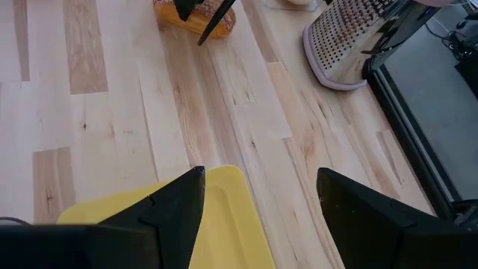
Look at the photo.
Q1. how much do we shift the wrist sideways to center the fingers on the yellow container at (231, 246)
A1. Left by 2.0 cm

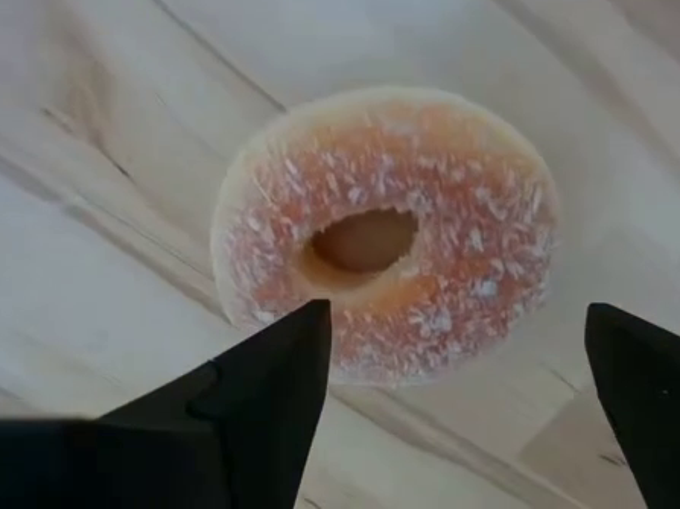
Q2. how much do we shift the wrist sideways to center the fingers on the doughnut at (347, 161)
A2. Left by 2.7 cm

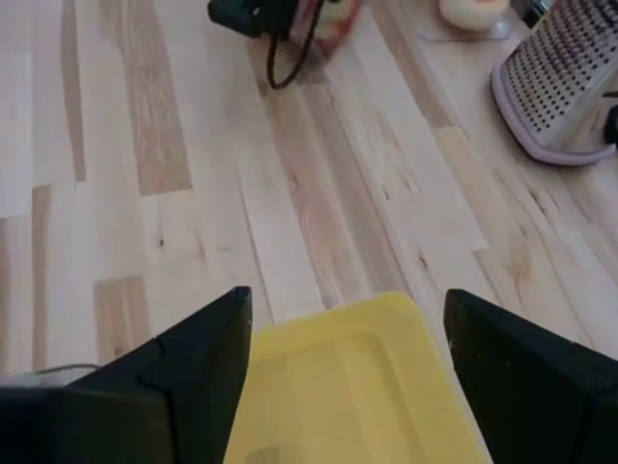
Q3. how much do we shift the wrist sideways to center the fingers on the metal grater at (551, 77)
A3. Right by 23.2 cm

